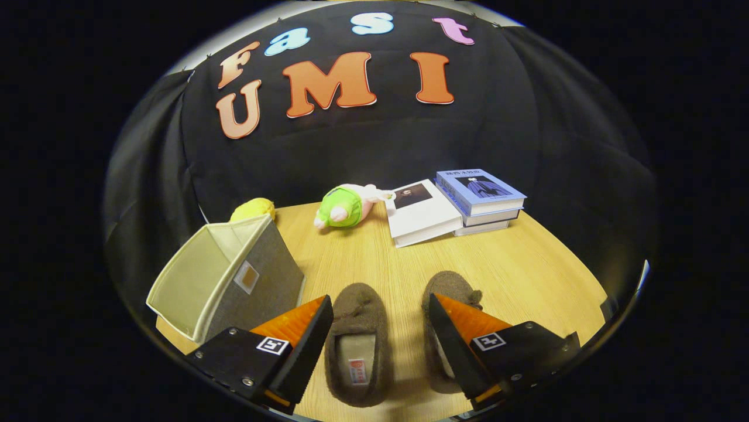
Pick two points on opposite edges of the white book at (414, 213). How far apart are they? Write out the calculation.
Real span ~ 16.1 cm
Edge pixels: (388, 222), (449, 201)
Span in pixels = sqrt((449 - 388)**2 + (222 - 201)**2) = 65 px
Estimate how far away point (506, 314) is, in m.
0.212
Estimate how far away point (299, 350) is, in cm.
6.7
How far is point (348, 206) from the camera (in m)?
0.452
